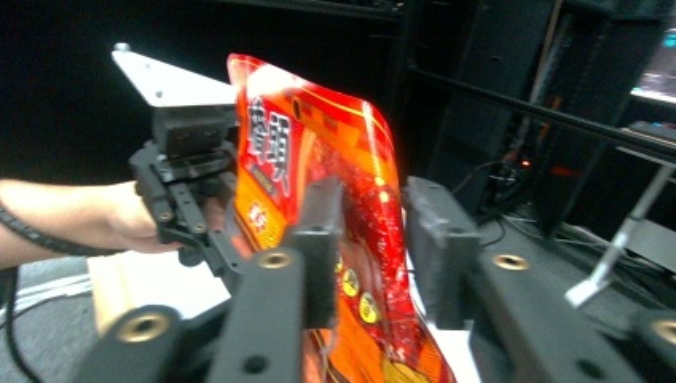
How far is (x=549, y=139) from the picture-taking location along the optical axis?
6.363 feet

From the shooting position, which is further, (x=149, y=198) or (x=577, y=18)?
(x=577, y=18)

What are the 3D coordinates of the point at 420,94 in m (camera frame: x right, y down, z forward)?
(0.401, -0.465, 1.656)

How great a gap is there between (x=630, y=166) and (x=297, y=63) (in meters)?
1.661

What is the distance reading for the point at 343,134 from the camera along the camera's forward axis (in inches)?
4.57

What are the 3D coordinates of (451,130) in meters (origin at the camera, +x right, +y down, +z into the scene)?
(0.554, -0.297, 1.657)

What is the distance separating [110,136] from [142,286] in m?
0.870

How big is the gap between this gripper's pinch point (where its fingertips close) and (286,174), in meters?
0.065

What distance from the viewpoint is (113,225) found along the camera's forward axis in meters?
0.284

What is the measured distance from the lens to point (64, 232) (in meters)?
0.294

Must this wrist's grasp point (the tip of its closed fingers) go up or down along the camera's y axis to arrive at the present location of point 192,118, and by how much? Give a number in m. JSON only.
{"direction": "up", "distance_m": 0.056}

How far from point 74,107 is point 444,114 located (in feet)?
4.682

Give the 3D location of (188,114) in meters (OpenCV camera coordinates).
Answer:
(-0.096, -0.050, 0.223)

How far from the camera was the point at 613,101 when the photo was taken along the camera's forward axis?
1.391 metres

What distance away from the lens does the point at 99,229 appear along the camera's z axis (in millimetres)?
291

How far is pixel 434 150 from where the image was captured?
1703 mm

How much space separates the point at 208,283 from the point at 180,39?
0.921 metres

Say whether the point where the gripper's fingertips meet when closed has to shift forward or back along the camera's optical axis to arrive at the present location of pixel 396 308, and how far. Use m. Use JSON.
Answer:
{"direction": "back", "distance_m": 0.022}

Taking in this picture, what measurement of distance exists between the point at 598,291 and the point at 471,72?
3.758ft

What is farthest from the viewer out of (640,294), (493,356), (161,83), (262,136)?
(640,294)

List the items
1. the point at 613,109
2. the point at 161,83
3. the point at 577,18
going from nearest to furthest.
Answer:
the point at 161,83, the point at 613,109, the point at 577,18

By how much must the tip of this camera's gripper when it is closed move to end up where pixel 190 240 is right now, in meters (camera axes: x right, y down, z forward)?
(-0.097, 0.021, 0.096)

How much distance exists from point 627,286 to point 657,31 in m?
1.106

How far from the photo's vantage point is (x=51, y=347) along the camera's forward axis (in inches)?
41.61

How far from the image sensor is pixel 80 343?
108.0 cm

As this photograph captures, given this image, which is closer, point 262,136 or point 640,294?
point 262,136

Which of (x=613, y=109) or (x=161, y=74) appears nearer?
(x=161, y=74)
